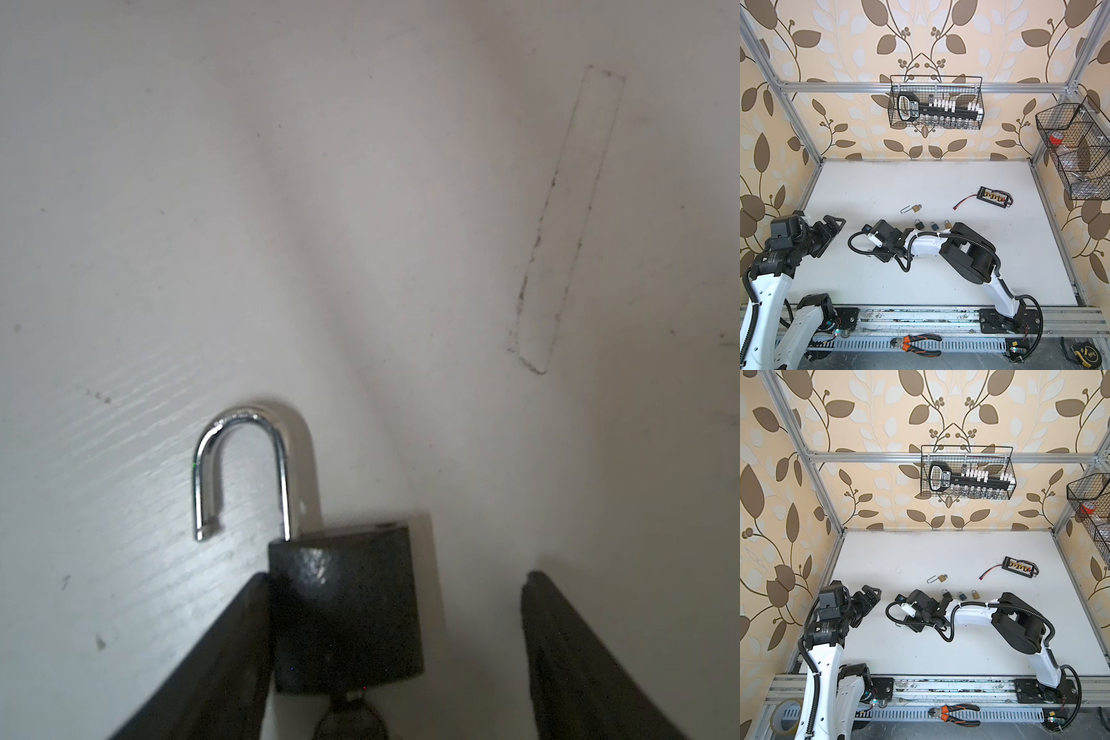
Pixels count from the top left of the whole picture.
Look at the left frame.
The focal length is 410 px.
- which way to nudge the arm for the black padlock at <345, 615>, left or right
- Compared with the jaws, the black padlock at <345, 615> is off to the left.
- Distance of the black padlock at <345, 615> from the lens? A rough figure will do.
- The camera's distance to the black padlock at <345, 615> comes out to 9 cm.
